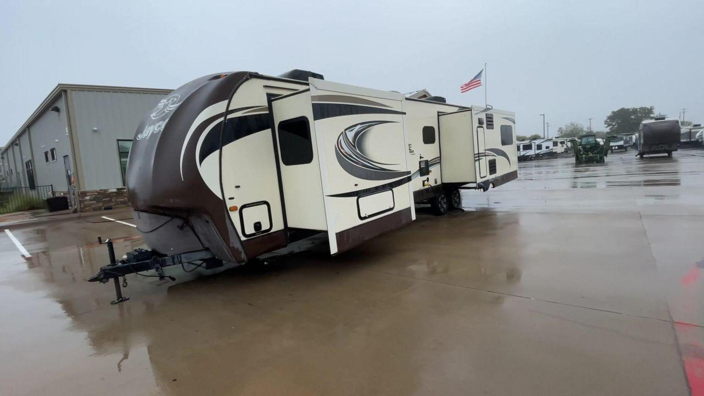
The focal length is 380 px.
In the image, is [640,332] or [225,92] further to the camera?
[225,92]

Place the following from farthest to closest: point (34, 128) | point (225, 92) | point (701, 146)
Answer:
point (701, 146), point (34, 128), point (225, 92)

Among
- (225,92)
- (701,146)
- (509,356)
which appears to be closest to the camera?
(509,356)

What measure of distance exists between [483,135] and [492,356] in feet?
24.6

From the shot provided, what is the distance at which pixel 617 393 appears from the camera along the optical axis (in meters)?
2.62

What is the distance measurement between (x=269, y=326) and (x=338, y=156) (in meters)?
2.42

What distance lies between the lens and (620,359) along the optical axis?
9.87ft

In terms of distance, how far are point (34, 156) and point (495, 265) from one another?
1288 inches

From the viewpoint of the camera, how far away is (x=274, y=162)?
5.41 meters

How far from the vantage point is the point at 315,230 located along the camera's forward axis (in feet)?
17.6

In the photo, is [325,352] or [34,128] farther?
[34,128]

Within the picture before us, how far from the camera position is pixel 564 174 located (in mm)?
19266

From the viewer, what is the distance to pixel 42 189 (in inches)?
1006

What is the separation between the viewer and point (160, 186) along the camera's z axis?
15.4ft

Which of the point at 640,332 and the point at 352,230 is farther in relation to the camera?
the point at 352,230

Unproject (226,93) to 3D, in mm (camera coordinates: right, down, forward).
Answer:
(-1627, -1347, 4844)

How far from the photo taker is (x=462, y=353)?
10.7ft

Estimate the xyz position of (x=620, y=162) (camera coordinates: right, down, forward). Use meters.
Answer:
(17.50, -2.28, 24.44)

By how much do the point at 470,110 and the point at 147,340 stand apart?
8.12 meters

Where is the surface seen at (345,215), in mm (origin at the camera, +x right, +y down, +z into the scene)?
(-97, 253, 5344)

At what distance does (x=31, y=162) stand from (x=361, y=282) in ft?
110

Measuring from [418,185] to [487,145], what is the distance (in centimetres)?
269

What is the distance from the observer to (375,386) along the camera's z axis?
9.58ft
